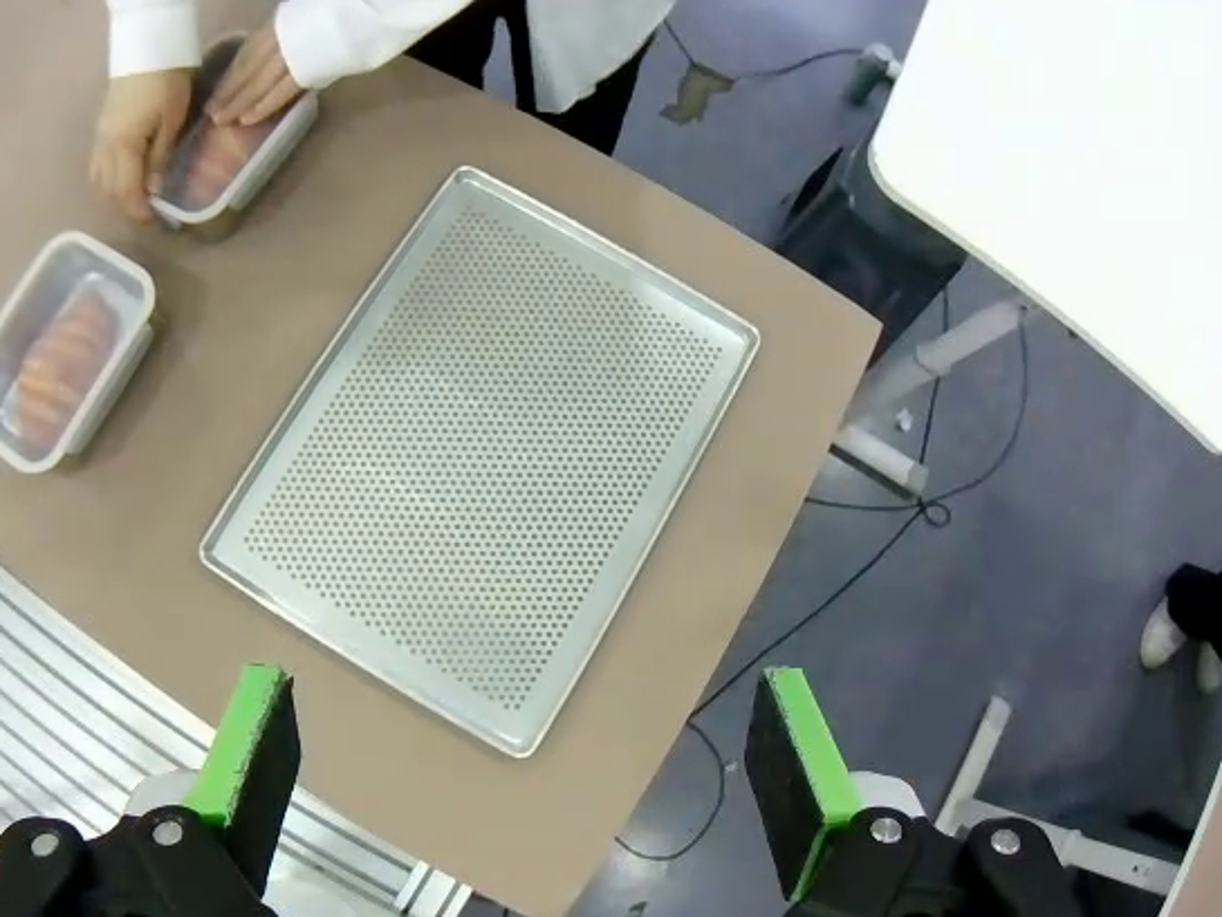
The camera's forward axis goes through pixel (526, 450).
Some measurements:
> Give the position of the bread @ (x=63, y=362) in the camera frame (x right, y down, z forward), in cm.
(-38.9, -7.5, 60.6)
